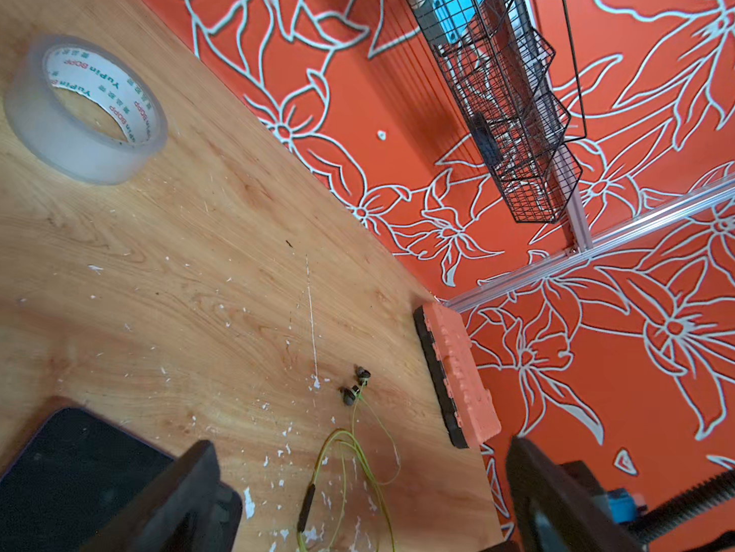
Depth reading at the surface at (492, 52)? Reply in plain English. Its depth is about 461 mm.
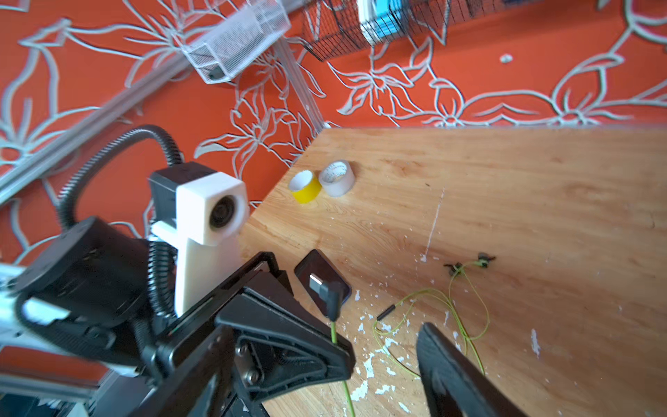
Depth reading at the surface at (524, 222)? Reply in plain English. Its depth is about 398 mm.
